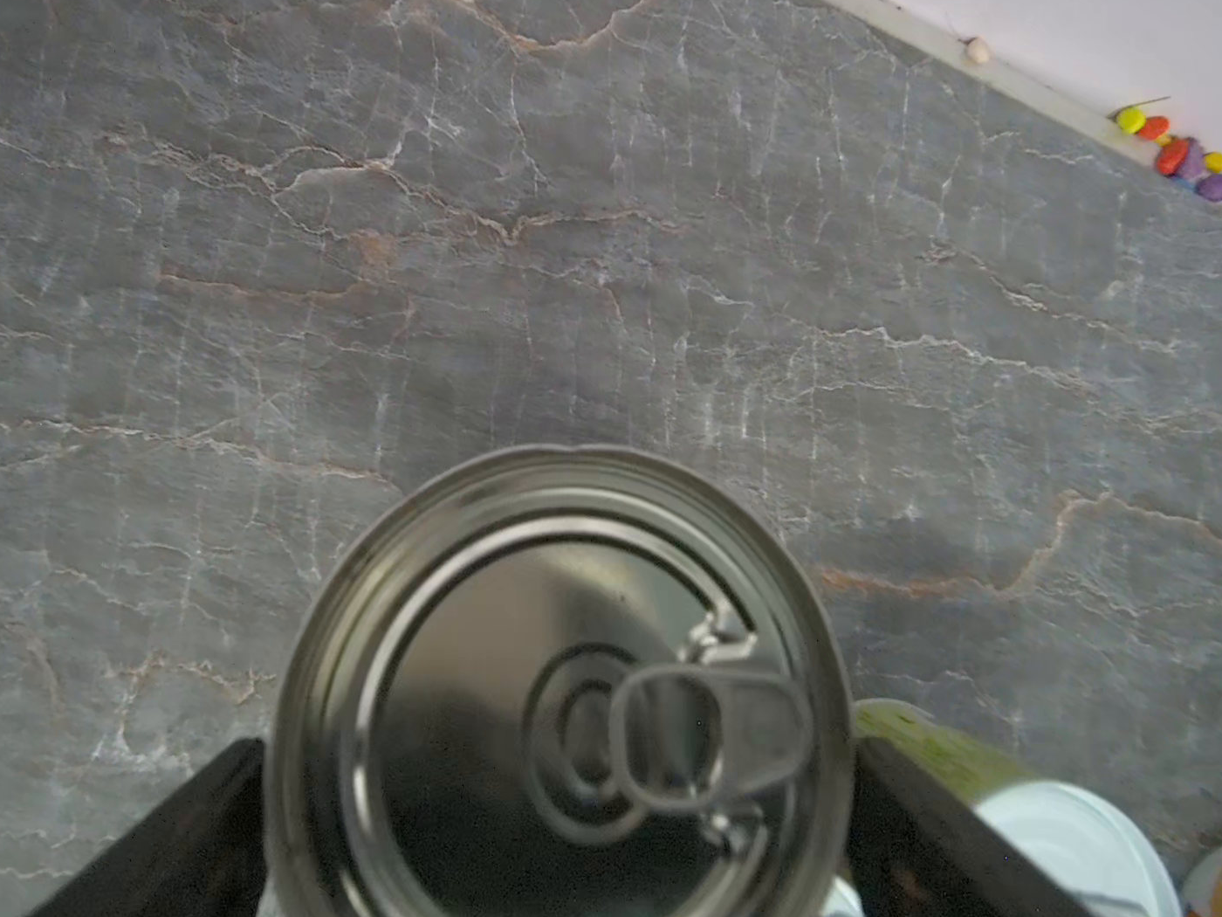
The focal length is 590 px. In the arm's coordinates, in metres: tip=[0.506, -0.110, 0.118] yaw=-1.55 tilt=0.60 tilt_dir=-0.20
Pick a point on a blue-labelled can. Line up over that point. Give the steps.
Blue-labelled can: at (556, 719)
Where the gripper would land: (550, 768)
Error right in the picture ≈ 0.000 m
Error up in the picture ≈ 0.009 m
Picture right, in the arm's axes = (cos(yaw), sin(yaw)) = (cos(-1.55), sin(-1.55)) = (0.021, -1.000)
Picture up, in the arm's axes = (-sin(yaw), cos(yaw)) = (1.000, 0.021)
Move = error right × picture right + error up × picture up = 0.000 × (0.021, -1.000) + 0.009 × (1.000, 0.021) = (0.009, 0.000) m
Goal = tip + move = (0.506, -0.110) + (0.009, 0.000) = (0.515, -0.110) m
Distance to move = √(0.009² + 0.000²) = 0.009 m
Already lined up (within 0.02 m)? 0.009 < 0.02, so yes
